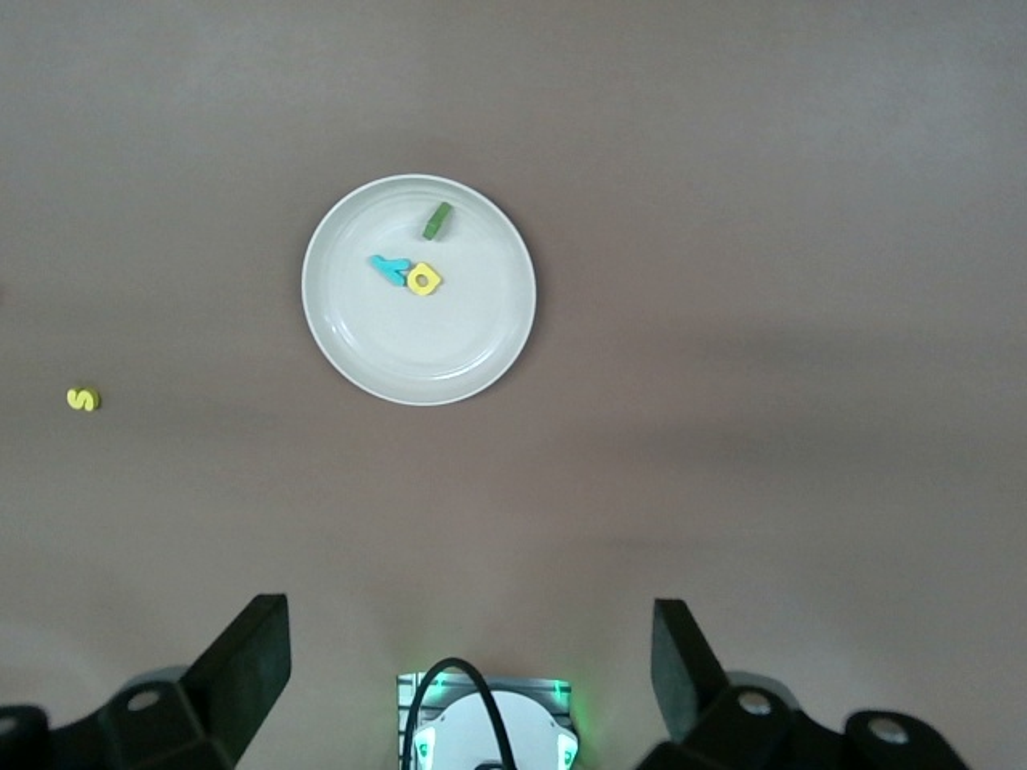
Is the plate's width under 8cm? Answer yes or no.
=> No
Could you estimate how far the plate is from the camera, in cm?
=> It's about 56.4cm away.
